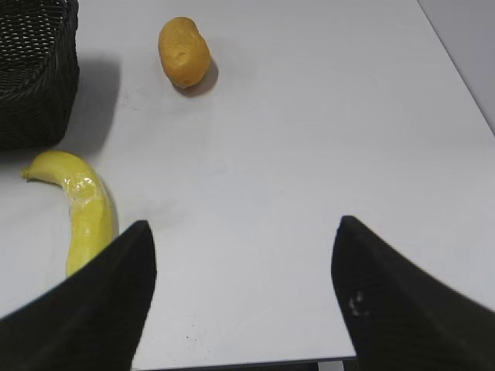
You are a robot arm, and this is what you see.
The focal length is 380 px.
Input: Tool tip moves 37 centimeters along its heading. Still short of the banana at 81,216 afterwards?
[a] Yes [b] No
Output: b
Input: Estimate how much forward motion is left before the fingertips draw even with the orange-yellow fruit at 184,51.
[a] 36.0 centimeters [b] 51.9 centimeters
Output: a
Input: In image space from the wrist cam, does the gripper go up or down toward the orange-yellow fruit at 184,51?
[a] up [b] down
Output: a
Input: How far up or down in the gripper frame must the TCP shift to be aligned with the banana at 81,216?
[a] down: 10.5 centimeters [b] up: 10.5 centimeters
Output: a
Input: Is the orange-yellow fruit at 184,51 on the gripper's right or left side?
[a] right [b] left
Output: b
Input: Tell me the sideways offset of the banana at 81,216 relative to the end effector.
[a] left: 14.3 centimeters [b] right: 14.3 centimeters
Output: a
